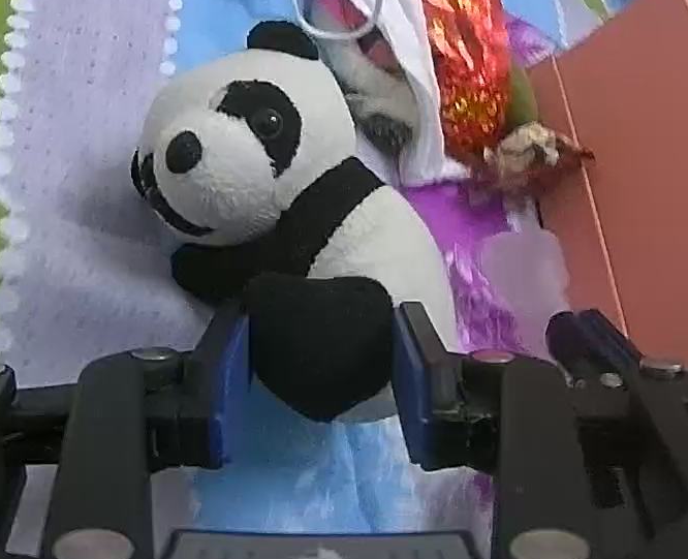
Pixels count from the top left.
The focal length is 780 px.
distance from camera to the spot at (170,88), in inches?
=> 6.8
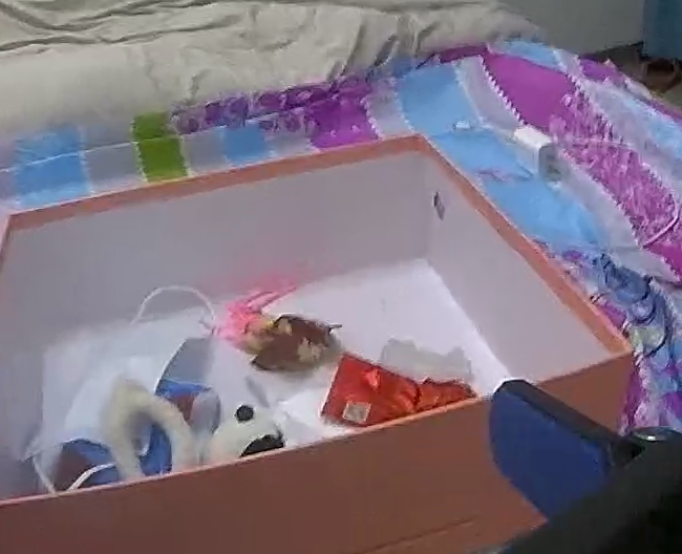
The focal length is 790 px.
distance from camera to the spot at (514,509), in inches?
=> 15.5
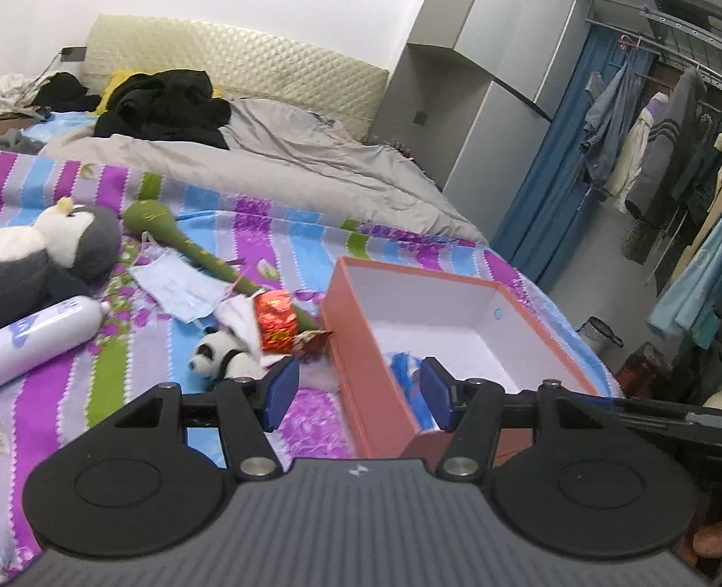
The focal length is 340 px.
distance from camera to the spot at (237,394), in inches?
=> 3.6
